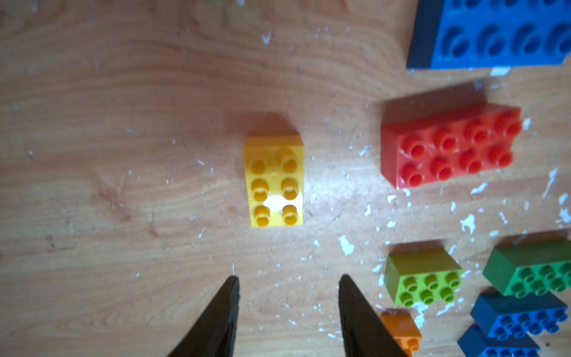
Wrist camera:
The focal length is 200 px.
If the camera moved only as far as the lime-green studded plastic brick near (421, 275) is away, would it still fall short of the yellow brick near (274, 155)?
(A) no (B) yes
(A)
After an up-down flip of the picture, where would the yellow brick near (274, 155) sit relative to the lime-green studded plastic brick near (421, 275): right or left?
(A) right (B) left
(B)
To tow the blue brick near (468, 34) over to the yellow brick near (274, 155), which way should the robot drag it, left or right?
(A) right (B) left
(B)
Turn the image a quarter turn counterclockwise. Which of the yellow brick near (274, 155) or the lime-green studded plastic brick near (421, 275) would then be further left?
(A) the lime-green studded plastic brick (B) the yellow brick
(B)
Raising the minimum range of a depth filter until one of the blue brick near (468, 34) or the lime-green studded plastic brick near (421, 275) is dropped, which goes first?
(A) the lime-green studded plastic brick (B) the blue brick
(B)
